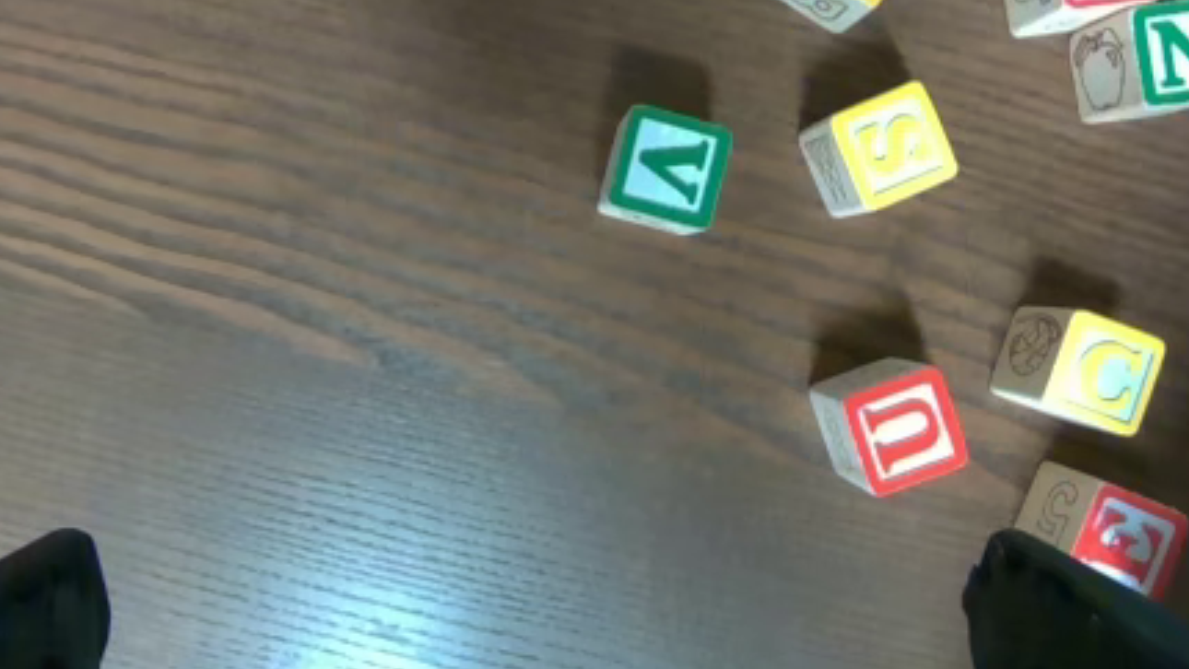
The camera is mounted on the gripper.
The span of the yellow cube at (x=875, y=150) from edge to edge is 0.04m.
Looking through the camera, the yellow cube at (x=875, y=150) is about 0.26m away.
